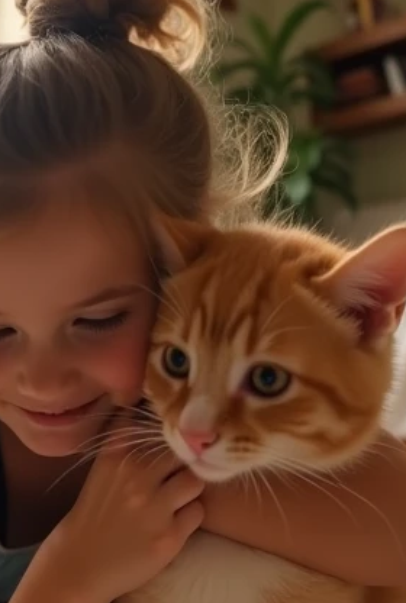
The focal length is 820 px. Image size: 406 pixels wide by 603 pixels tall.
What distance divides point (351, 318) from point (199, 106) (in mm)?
348

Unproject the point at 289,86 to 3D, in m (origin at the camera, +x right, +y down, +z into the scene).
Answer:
(0.35, -0.90, 3.76)

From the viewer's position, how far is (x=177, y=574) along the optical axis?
74cm

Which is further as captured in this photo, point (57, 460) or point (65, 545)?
point (57, 460)

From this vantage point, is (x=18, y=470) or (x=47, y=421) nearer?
(x=47, y=421)

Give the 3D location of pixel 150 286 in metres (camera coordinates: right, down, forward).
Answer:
(-0.06, -0.01, 0.84)

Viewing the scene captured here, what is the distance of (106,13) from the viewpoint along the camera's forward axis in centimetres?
94

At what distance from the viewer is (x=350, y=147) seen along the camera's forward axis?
12.9 feet

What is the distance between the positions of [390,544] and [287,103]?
320 centimetres

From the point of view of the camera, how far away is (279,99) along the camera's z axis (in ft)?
11.9

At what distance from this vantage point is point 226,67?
3.57m

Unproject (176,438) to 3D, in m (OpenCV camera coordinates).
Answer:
(-0.02, 0.12, 0.71)

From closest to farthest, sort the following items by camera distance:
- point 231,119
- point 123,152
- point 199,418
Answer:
point 199,418
point 123,152
point 231,119

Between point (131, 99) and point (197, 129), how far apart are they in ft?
0.40

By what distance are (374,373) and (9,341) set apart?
0.34 meters

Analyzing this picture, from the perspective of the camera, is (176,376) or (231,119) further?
(231,119)

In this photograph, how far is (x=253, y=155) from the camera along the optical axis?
1.40 meters

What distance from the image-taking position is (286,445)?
2.36 feet

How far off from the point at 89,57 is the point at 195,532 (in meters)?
0.48

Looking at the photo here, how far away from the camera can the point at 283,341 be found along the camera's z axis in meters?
0.73

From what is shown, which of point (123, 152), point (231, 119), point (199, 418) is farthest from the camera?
point (231, 119)

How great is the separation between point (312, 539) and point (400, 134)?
10.8ft

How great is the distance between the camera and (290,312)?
735mm
